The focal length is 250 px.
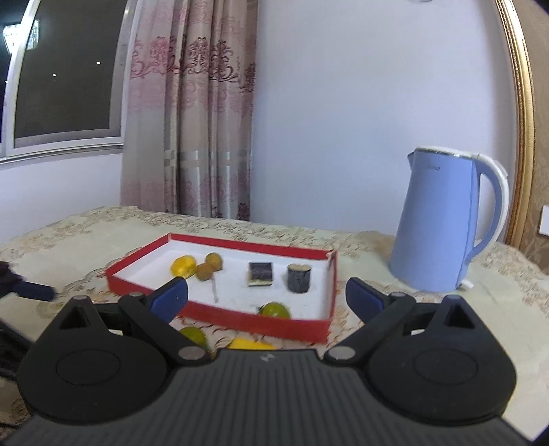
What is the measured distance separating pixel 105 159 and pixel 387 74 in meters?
1.284

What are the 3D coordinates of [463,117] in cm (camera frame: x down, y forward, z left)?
(-38.4, 70.4, -75.5)

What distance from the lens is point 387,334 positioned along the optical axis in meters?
0.063

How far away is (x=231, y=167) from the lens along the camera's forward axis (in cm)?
122.8

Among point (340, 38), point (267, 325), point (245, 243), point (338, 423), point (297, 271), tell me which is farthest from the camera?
point (340, 38)

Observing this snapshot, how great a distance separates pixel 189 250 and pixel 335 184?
856 millimetres

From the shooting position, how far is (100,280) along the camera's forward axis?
0.347 m

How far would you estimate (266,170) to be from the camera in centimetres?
137.0

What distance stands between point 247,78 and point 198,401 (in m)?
1.441

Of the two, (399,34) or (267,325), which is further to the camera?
(399,34)

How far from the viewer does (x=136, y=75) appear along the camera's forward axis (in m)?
0.832

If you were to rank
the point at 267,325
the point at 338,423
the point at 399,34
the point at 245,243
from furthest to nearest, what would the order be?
the point at 399,34 → the point at 245,243 → the point at 267,325 → the point at 338,423

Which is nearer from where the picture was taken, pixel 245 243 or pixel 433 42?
pixel 245 243

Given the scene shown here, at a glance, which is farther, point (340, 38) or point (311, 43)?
point (311, 43)

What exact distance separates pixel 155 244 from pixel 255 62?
4.051ft

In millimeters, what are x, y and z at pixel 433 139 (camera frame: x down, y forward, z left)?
(-309, 826, -665)

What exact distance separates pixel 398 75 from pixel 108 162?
1311 millimetres

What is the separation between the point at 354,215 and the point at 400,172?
29.5cm

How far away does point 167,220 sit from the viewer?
0.662 m

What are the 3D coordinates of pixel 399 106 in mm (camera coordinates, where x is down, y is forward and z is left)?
(-461, 885, -550)

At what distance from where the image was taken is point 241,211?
1399 mm

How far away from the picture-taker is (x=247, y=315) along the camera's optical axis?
258 millimetres

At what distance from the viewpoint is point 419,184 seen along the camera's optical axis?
0.357 metres
